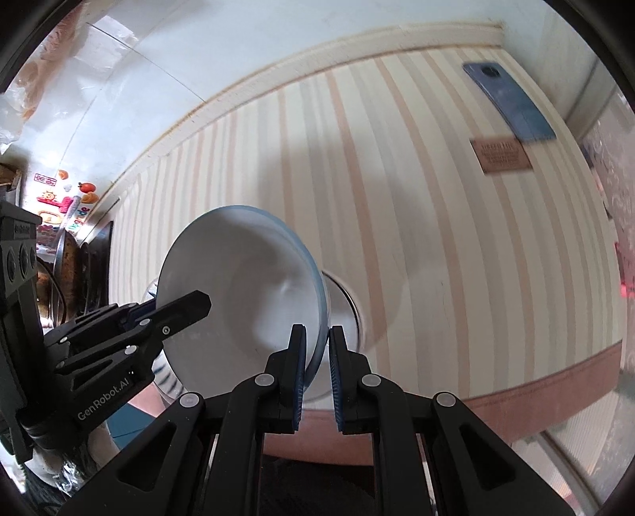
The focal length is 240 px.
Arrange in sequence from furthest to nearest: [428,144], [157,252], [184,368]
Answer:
[157,252]
[428,144]
[184,368]

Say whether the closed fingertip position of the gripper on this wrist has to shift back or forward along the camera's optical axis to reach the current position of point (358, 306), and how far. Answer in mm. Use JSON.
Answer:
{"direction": "forward", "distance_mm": 92}

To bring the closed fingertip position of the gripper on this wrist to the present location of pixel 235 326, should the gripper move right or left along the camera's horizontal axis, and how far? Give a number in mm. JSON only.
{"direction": "left", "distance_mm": 63}

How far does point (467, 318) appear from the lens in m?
0.185

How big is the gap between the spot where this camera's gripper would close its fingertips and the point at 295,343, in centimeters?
2.9

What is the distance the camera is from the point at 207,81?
269 millimetres

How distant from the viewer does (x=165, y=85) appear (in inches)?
9.62

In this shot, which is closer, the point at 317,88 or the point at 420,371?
the point at 420,371

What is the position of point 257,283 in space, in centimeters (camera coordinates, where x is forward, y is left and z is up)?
(17.6, 4.4, -1.0)

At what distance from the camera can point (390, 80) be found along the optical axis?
9.19 inches

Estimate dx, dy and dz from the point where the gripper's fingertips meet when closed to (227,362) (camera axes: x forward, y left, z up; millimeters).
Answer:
(34, 67, -33)

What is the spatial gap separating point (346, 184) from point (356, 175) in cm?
1.4

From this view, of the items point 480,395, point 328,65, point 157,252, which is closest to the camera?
point 480,395

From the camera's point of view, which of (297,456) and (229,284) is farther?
(297,456)

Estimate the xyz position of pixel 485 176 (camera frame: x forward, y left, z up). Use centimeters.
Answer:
(18.5, -16.6, 9.1)

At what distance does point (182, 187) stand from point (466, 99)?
43.6cm

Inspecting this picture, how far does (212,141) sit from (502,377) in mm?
504

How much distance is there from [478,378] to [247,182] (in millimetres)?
344

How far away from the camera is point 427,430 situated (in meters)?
0.060

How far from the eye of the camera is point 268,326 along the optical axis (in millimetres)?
172

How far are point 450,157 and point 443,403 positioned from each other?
0.752 feet

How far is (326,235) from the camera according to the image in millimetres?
242

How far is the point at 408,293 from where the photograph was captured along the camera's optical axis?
0.679 feet

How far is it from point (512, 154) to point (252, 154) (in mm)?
320

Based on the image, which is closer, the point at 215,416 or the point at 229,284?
the point at 215,416

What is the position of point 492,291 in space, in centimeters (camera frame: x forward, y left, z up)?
(17.8, -15.8, -2.0)

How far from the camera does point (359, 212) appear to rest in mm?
232
